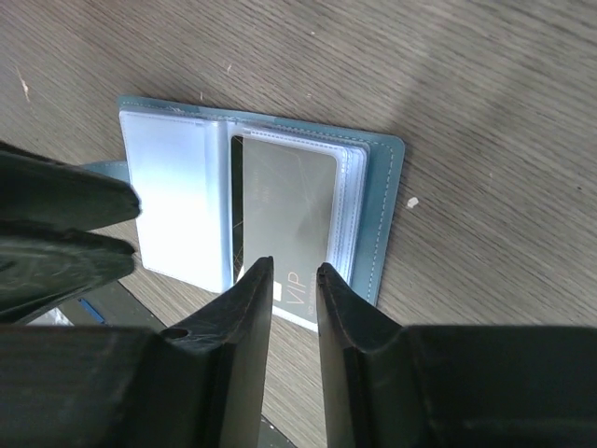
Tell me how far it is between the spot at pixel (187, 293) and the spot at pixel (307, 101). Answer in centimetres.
15.5

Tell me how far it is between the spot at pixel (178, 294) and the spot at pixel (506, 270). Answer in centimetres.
19.9

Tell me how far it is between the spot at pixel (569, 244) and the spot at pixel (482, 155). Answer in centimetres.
4.2

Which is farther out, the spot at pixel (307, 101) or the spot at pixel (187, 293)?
spot at pixel (187, 293)

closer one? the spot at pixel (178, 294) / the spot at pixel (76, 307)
spot at pixel (178, 294)

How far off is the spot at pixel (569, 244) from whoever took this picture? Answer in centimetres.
12.3

